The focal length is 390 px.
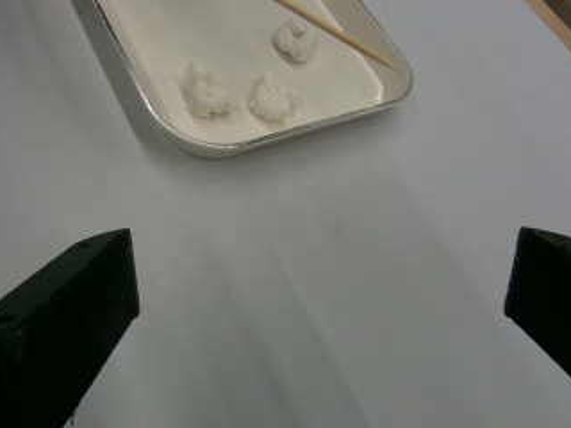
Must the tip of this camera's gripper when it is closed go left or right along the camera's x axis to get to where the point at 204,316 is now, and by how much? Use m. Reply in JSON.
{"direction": "left", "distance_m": 0.038}

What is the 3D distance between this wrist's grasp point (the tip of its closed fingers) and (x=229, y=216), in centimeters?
6.1

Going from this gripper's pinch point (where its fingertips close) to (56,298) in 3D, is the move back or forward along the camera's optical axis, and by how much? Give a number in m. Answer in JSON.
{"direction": "back", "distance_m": 0.050}

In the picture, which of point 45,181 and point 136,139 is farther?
point 136,139

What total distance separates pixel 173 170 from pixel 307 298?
0.078 metres

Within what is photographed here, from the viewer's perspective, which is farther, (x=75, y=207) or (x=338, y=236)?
(x=338, y=236)

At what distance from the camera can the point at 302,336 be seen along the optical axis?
0.150 m

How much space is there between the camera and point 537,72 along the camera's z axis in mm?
306

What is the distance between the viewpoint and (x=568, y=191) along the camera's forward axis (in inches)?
9.70

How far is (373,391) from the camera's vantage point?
0.487ft

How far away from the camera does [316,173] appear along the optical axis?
189mm

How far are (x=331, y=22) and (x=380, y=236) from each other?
0.147 m

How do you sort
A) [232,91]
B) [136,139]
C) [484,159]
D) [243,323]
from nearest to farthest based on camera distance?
[243,323], [136,139], [232,91], [484,159]

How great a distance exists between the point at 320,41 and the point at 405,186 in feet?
0.335

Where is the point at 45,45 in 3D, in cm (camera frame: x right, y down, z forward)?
(-10.8, -7.6, 17.4)

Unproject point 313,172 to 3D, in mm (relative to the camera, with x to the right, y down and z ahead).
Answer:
(13, -20, 189)

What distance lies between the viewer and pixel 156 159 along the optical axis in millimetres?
165

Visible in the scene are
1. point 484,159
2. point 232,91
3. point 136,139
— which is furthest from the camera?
point 484,159

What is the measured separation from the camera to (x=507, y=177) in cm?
23.4

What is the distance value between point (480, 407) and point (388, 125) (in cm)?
14.6

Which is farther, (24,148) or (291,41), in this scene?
(291,41)

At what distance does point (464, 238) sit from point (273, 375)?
12.3 centimetres

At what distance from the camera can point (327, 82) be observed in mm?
217

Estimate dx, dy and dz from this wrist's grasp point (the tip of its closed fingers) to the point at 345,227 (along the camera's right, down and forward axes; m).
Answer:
(0.019, 0.000, 0.067)

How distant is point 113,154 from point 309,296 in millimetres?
100

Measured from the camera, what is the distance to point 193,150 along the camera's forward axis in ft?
0.530

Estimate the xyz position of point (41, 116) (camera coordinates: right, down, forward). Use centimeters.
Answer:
(-9.9, -4.0, 15.7)
